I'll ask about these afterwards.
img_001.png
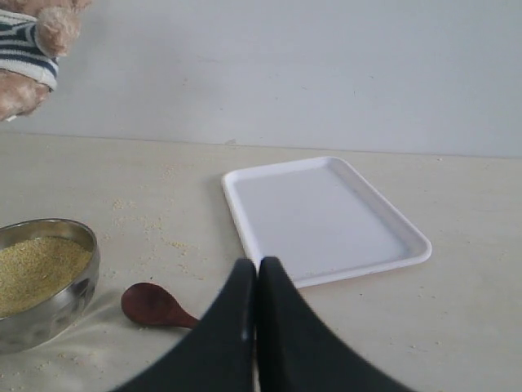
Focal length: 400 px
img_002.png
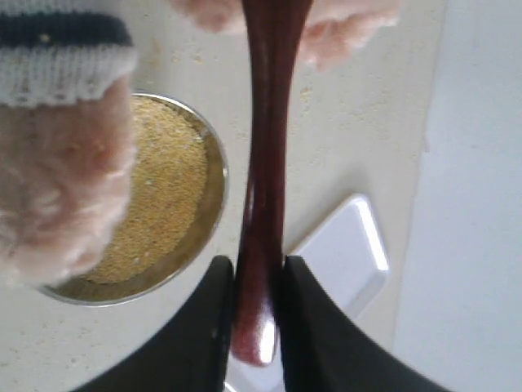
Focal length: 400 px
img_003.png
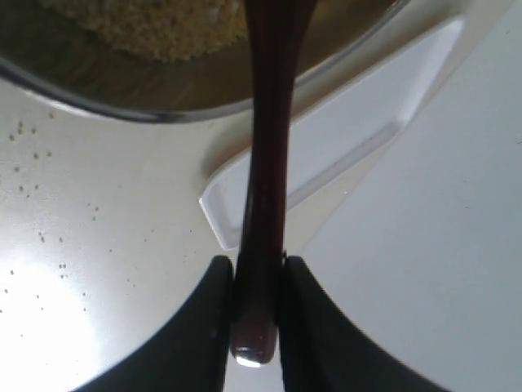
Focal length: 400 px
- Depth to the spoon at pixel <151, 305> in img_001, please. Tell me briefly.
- I'd estimate 37.5 cm.
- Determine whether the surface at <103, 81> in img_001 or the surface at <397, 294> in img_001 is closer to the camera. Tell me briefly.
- That would be the surface at <397, 294> in img_001.
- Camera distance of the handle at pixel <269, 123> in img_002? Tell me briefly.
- Approximately 9.9 cm.
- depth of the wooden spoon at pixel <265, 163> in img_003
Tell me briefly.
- Estimated at 10.2 cm.
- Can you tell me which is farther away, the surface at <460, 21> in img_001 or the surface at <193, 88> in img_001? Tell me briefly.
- The surface at <193, 88> in img_001 is farther.
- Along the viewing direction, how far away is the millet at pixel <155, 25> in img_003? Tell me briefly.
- Somewhere near 9.4 cm.
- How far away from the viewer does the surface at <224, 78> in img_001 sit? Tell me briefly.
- I'd say 66.3 cm.
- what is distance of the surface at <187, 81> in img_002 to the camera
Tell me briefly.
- Roughly 31.4 cm.
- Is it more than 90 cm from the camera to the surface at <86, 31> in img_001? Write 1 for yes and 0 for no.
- 0
